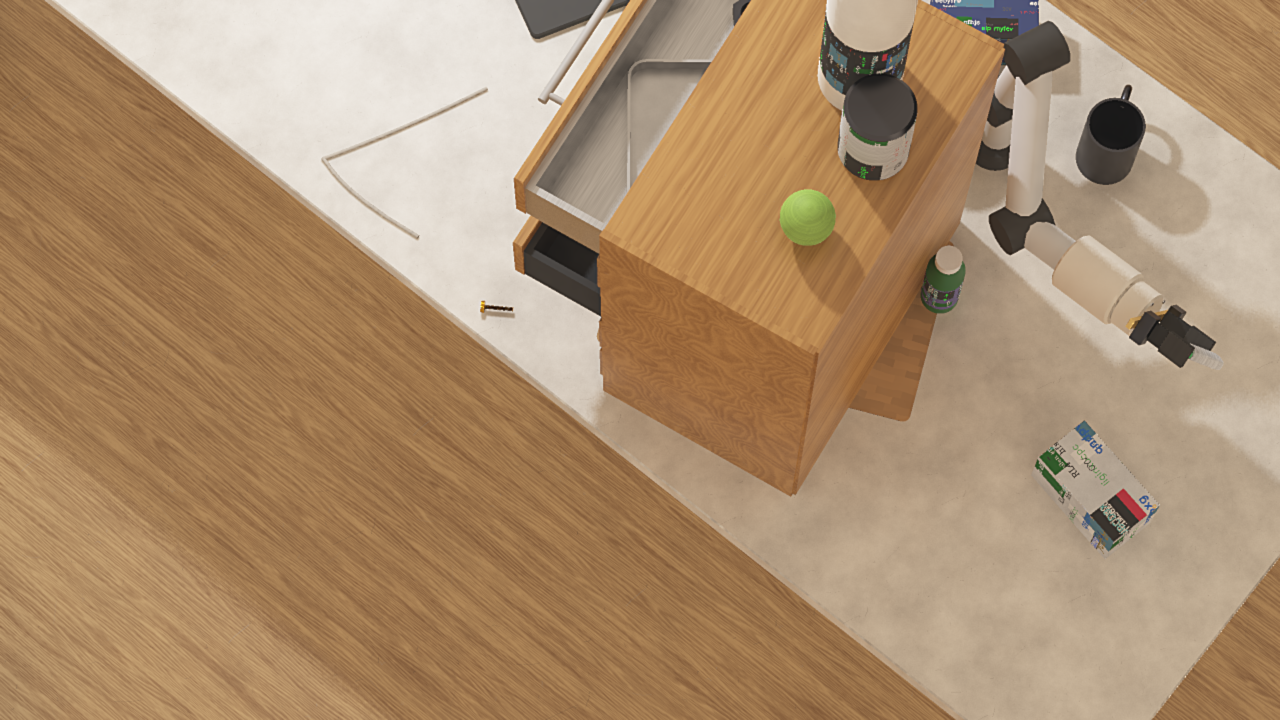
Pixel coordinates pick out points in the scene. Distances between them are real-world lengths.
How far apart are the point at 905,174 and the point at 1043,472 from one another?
518 mm

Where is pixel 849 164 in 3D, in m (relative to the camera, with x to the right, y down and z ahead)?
(0.213, -0.199, 3.318)

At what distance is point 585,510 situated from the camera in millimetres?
4422

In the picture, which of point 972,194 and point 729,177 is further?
point 972,194

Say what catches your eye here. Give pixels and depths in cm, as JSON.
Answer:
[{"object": "bottle", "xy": [943, 280], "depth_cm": 372.1}, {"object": "can", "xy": [877, 126], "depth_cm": 323.5}]

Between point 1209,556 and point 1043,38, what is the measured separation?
0.633 m

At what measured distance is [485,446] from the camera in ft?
14.605

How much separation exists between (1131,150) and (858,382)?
0.420 m

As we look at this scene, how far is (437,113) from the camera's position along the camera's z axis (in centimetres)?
389.1

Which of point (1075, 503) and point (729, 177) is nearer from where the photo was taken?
point (729, 177)

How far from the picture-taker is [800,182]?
10.939 ft

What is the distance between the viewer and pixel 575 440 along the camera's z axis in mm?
4455

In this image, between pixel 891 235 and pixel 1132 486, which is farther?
pixel 1132 486

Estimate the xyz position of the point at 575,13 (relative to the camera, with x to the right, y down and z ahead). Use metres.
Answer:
(-0.078, -0.418, 3.925)

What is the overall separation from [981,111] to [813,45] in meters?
0.214

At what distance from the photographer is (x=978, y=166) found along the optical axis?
3.874 m

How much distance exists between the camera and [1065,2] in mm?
4674

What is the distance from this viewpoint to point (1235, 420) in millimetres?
3770
